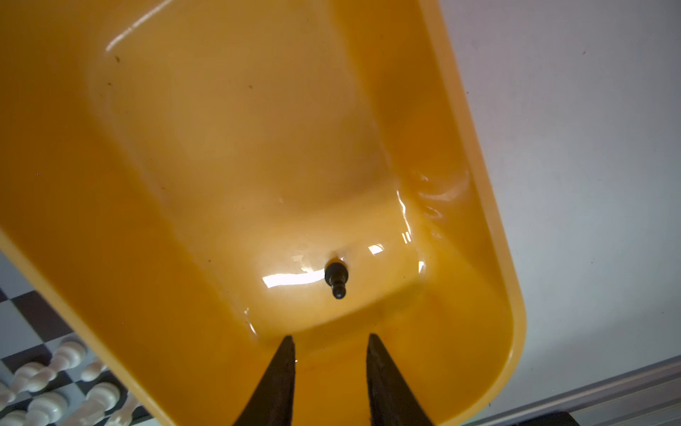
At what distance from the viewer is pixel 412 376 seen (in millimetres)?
134

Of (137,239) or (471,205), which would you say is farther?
(137,239)

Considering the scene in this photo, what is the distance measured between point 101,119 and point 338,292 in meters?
0.155

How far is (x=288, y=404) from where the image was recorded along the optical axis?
0.076 m

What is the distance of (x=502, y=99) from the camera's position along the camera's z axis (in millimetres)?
139

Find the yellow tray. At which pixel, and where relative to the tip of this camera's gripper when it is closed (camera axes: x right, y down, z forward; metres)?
(166, 129), offset (-0.089, -0.093, 0.038)

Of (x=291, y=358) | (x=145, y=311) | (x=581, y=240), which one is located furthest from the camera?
(x=581, y=240)

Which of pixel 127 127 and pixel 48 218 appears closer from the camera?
pixel 48 218

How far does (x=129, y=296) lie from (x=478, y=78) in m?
0.209

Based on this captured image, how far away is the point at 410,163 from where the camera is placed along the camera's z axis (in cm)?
12.8

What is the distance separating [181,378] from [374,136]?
154 millimetres

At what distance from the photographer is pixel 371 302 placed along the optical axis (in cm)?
16.8

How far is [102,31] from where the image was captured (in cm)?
11.6

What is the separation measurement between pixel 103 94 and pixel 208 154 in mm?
58

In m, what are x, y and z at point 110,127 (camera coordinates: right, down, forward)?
(-0.118, -0.043, 0.129)

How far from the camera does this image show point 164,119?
131 millimetres

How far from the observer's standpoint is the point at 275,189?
0.473ft

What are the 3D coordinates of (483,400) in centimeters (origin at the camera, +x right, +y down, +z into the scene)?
(7.2, 8.2, 11.1)
